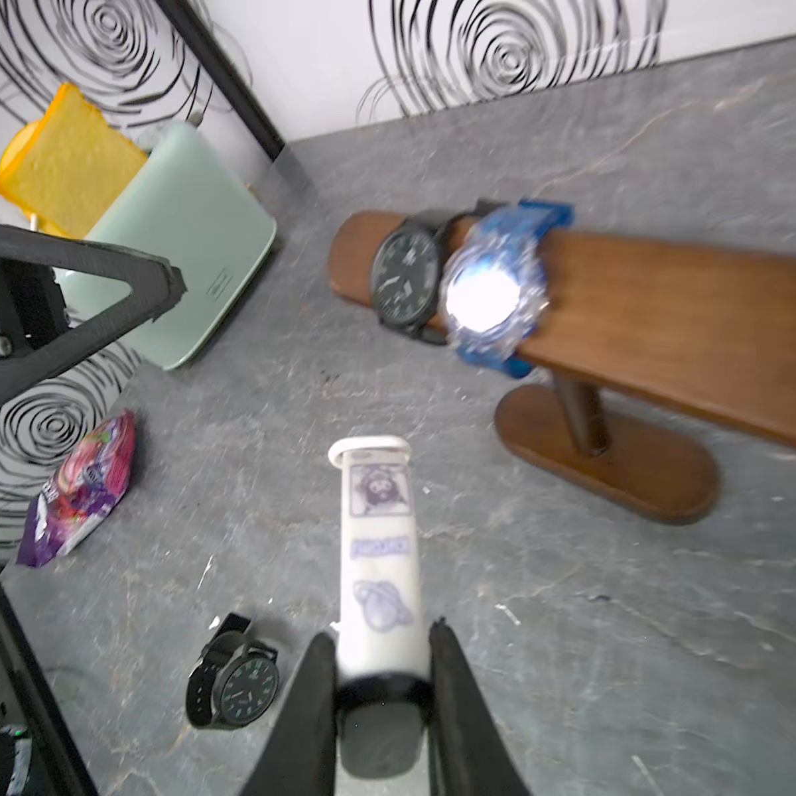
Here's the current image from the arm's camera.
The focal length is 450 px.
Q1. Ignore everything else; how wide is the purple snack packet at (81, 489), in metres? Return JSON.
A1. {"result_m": 0.072}

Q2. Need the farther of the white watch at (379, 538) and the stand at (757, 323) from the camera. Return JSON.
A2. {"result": "stand"}

